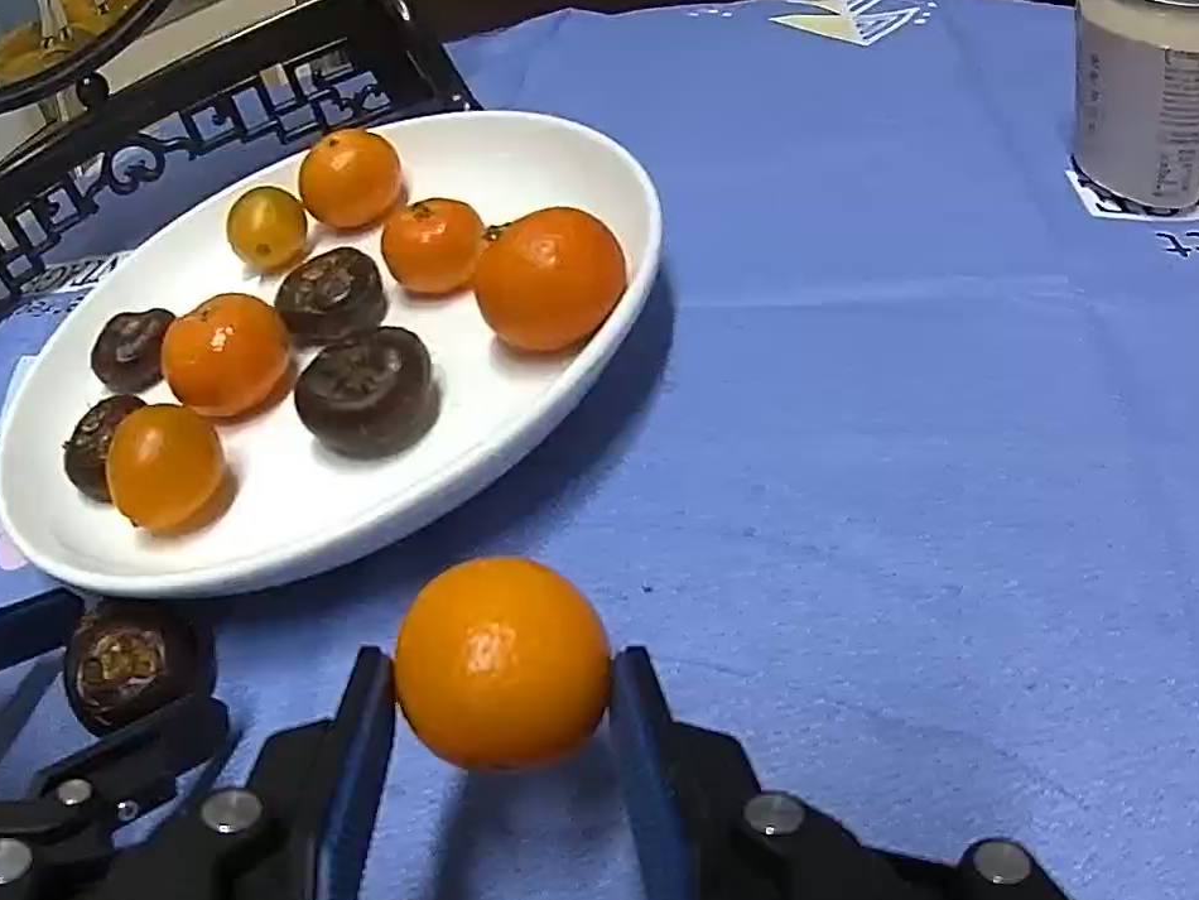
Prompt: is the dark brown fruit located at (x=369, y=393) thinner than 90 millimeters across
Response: Yep.

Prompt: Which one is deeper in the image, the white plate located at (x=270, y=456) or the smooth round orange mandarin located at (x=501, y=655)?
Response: The white plate.

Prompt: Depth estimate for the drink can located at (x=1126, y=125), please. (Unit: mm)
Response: 196 millimeters.

